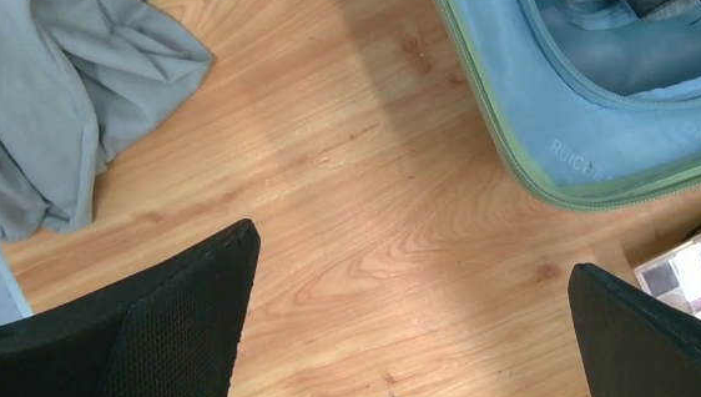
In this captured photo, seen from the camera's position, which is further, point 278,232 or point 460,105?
point 278,232

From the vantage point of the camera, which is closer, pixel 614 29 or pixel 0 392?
pixel 0 392

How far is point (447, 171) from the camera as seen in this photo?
353 mm

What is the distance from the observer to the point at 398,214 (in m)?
0.361

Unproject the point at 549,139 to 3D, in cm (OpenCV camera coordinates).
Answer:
(9.2, -2.7, 24.0)

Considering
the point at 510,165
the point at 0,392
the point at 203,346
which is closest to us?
the point at 0,392

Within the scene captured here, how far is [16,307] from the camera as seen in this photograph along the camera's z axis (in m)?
0.414

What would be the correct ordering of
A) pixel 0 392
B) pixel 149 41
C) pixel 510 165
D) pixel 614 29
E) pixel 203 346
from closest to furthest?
1. pixel 0 392
2. pixel 203 346
3. pixel 510 165
4. pixel 614 29
5. pixel 149 41

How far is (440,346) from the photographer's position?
365 millimetres

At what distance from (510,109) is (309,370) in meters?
0.237

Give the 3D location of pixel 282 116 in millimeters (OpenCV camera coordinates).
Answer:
(-44, -54, 367)

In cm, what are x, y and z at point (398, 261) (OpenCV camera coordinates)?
(3.3, 4.3, 36.4)

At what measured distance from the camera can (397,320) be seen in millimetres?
368

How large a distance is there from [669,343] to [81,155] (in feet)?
1.162

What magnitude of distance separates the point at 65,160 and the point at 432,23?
24.8 cm

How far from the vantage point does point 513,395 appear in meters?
0.360

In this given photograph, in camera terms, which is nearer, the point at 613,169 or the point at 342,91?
the point at 613,169

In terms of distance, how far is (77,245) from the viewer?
0.400 metres

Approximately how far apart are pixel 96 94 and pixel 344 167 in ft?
0.531

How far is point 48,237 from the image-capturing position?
403mm

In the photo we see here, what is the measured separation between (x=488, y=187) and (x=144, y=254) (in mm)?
242

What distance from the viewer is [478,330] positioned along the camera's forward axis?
36.0cm

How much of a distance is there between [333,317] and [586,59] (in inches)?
9.40
